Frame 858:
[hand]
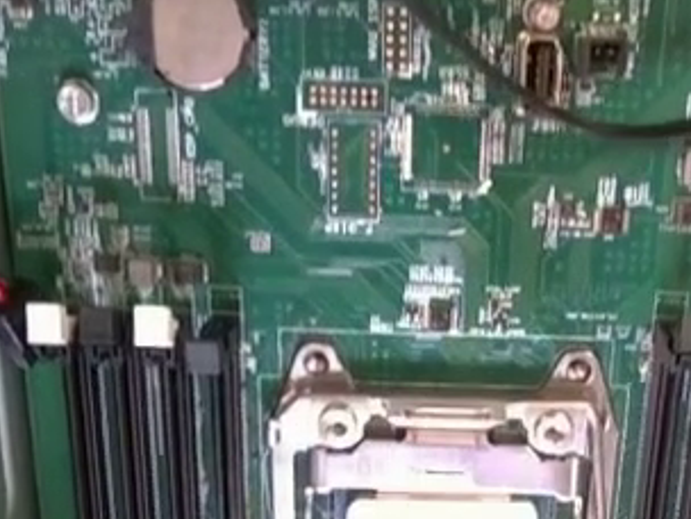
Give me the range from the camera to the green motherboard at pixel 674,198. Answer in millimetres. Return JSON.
{"value_mm": 179}
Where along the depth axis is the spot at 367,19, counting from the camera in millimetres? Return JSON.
{"value_mm": 177}
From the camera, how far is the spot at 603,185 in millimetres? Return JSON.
{"value_mm": 180}
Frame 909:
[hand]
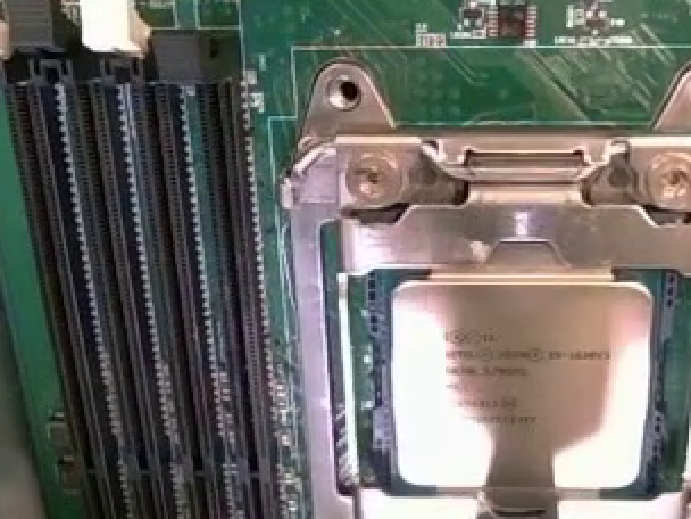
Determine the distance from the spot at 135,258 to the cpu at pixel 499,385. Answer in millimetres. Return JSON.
{"value_mm": 66}
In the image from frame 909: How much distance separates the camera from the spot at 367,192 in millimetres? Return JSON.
{"value_mm": 143}
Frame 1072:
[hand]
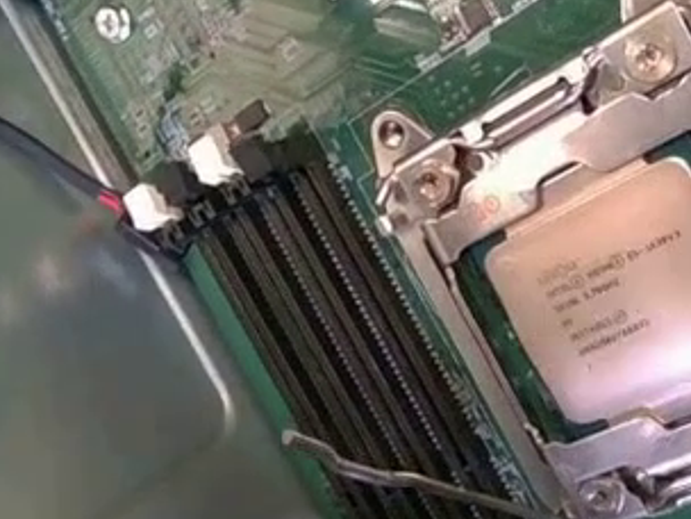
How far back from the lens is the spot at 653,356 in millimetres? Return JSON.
{"value_mm": 157}
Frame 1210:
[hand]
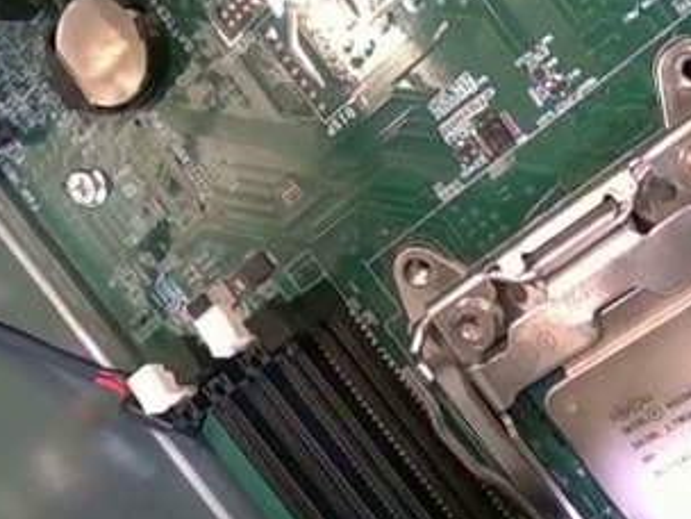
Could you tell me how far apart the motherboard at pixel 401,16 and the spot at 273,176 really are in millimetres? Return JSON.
{"value_mm": 38}
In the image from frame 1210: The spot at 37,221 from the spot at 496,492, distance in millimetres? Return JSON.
{"value_mm": 109}
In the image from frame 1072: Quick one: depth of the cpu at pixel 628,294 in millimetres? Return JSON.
{"value_mm": 156}
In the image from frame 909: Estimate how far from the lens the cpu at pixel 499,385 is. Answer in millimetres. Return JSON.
{"value_mm": 147}
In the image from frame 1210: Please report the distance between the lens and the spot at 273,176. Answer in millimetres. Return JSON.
{"value_mm": 168}
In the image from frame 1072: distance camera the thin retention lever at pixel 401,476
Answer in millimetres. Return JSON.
{"value_mm": 195}
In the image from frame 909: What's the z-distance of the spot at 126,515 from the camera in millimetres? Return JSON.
{"value_mm": 177}
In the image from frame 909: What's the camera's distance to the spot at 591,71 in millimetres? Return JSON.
{"value_mm": 137}
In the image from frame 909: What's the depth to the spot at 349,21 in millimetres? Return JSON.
{"value_mm": 141}
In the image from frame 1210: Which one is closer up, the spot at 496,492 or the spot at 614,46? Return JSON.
{"value": "spot at 614,46"}
